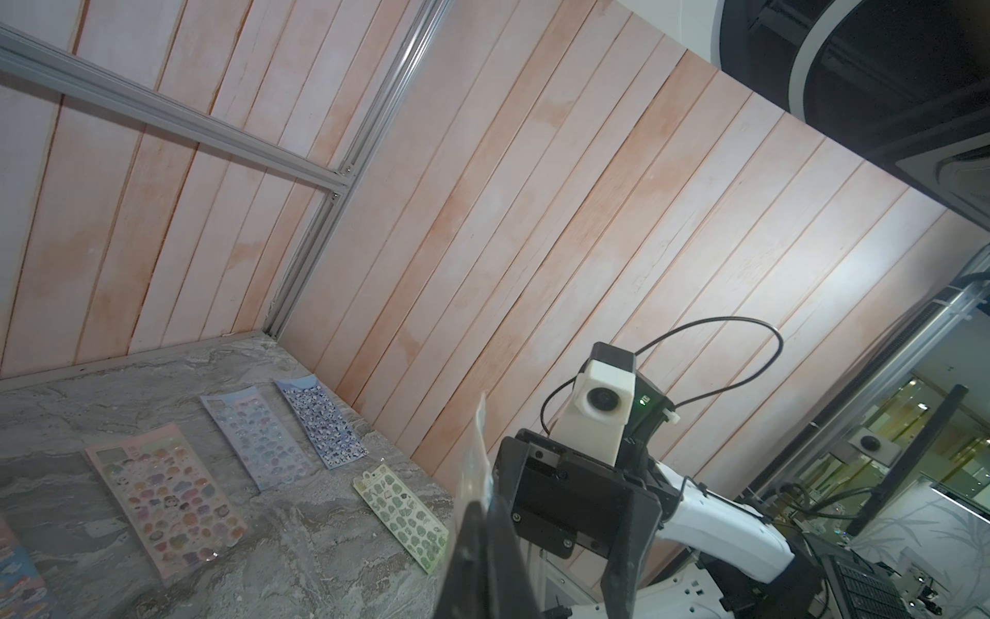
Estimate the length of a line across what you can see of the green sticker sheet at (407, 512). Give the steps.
Physical size ≈ 7.6 cm
Opposite edges: (389, 529), (421, 501)
Size in pixels = sqrt((421 - 389)^2 + (529 - 501)^2) = 43 px
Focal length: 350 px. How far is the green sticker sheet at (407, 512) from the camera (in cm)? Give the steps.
Depth = focal length * physical size / size in pixels = 350 * 7.6 / 43 = 61.9 cm
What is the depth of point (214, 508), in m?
0.451
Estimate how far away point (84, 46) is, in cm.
34.8
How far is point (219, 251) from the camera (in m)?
0.614
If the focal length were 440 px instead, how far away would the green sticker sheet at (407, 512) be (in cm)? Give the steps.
Depth = focal length * physical size / size in pixels = 440 * 7.6 / 43 = 77.8 cm
